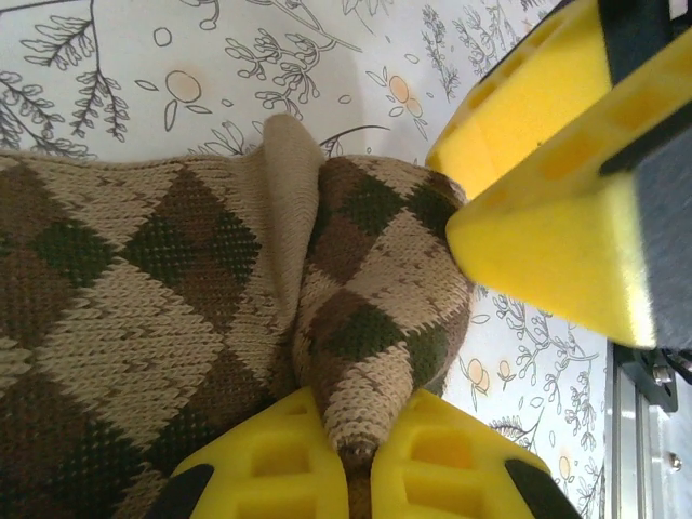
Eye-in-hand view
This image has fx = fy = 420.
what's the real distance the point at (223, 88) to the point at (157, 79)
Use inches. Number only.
0.7
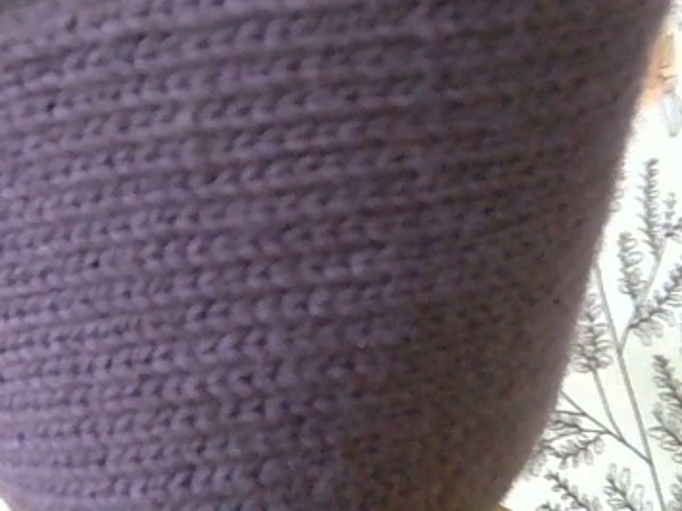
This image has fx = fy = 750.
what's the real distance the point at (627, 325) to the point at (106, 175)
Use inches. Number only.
7.0
